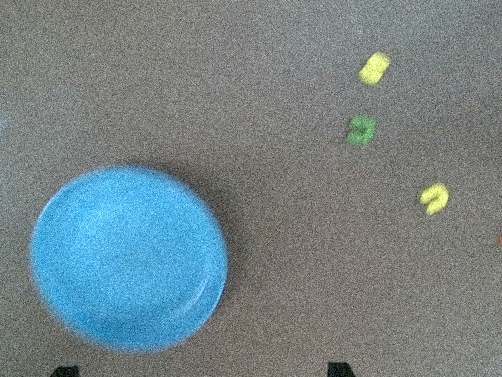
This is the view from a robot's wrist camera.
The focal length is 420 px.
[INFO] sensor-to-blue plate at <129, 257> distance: 17.1 inches
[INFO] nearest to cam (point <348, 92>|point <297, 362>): Point <348, 92>
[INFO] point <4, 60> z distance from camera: 15.3 inches
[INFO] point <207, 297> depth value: 17.0 inches
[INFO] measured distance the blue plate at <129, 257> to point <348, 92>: 10.9 inches
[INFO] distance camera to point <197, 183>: 16.6 inches
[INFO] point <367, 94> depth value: 16.1 inches
